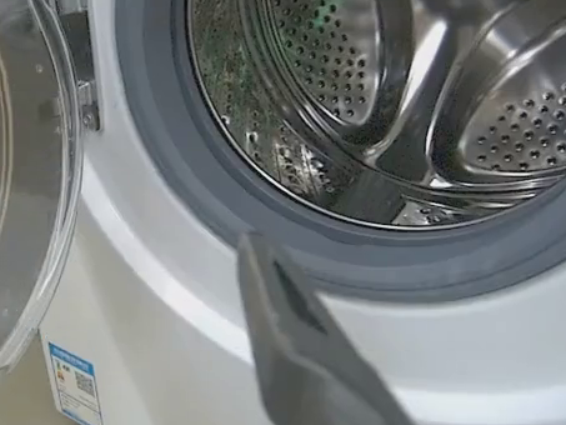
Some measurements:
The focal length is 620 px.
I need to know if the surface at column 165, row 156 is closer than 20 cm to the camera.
Nope
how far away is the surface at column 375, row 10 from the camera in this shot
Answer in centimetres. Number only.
74.9
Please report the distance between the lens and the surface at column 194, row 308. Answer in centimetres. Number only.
52.3
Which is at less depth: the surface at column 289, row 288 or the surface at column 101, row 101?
surface at column 289, row 288
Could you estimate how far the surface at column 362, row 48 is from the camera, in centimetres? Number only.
77.3
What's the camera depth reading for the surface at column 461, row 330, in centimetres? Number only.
43.5
